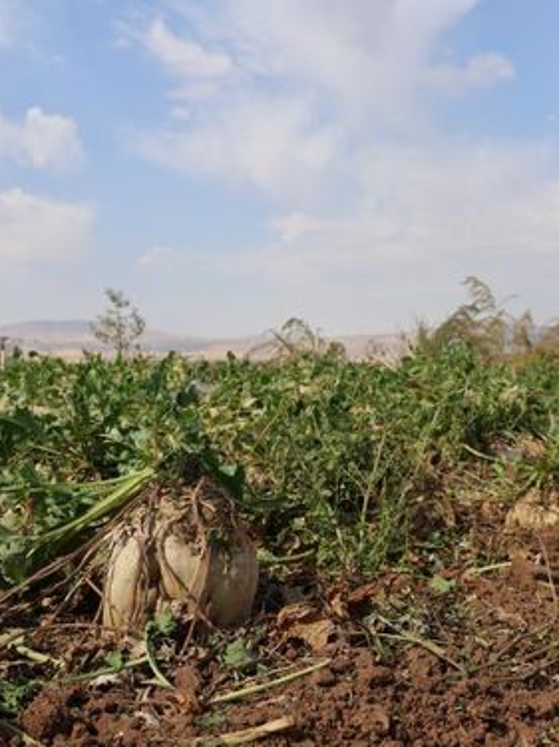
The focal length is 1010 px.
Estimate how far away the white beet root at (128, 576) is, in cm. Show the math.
Endpoints: (126, 531), (122, 632)
True size ≈ 26.7 cm
Size in the image = √((126 - 122)² + (632 - 531)²) = 101 px
Depth = focal length · true size / size in the image = 1010 · 26.7 / 101 = 267.0 cm
